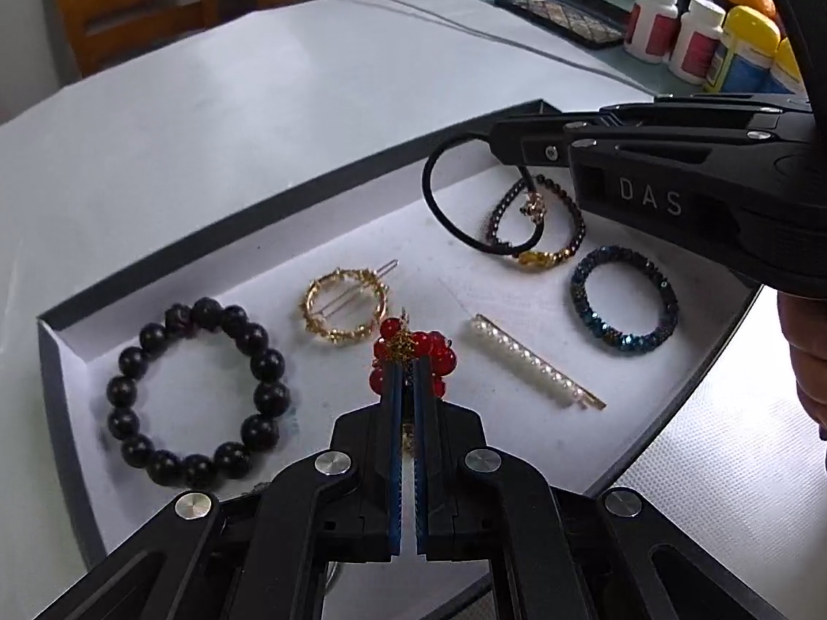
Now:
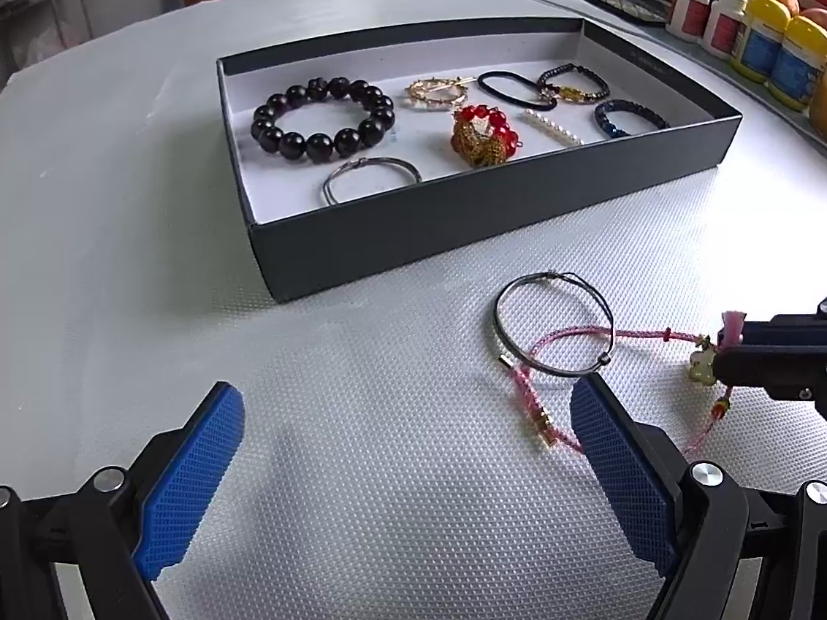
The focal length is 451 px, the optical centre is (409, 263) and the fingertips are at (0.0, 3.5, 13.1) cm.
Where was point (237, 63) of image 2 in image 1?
[62, 308]
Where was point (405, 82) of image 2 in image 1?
[298, 283]
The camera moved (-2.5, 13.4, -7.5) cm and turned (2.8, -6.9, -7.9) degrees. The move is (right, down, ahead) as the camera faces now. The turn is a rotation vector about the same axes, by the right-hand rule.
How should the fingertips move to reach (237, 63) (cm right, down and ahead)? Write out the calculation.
Match in image 1: (62, 308)
Lens distortion: too large to triangulate
Depth by eye ≈ 24.4 cm
Right of the camera ≈ -10.6 cm
Down from the camera ≈ -12.3 cm
From the fingertips = (right, down, depth) - fingertips = (-10.6, -12.3, 24.4) - (0.0, 3.5, 13.1) = (-10.6, -15.8, 11.3) cm
Is that point where the fingertips would close? no
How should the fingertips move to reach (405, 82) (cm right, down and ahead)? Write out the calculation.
Match in image 1: (298, 283)
Lens distortion: small
Without the rotation = (298, 283) rotated by (-2.8, 6.9, 7.9) degrees = (351, 293)
Shift in y = 293 - 82 = 211 px
Pixels from centre = 293 - 263 = 30 px
Depth = (focal length × move down - pixels from centre × move ahead) / shift = (451 × 13.4 - 30 × (-7.5)) / 211 = (6043.4 - (-225)) / 211 = 6268.4 / 211 = 29.7 cm
Right of the camera ≈ -0.3 cm
Down from the camera ≈ -12.7 cm
From the fingertips = (right, down, depth) - fingertips = (-0.3, -12.7, 29.7) - (0.0, 3.5, 13.1) = (-0.3, -16.2, 16.6) cm
Is that point where the fingertips would close? no
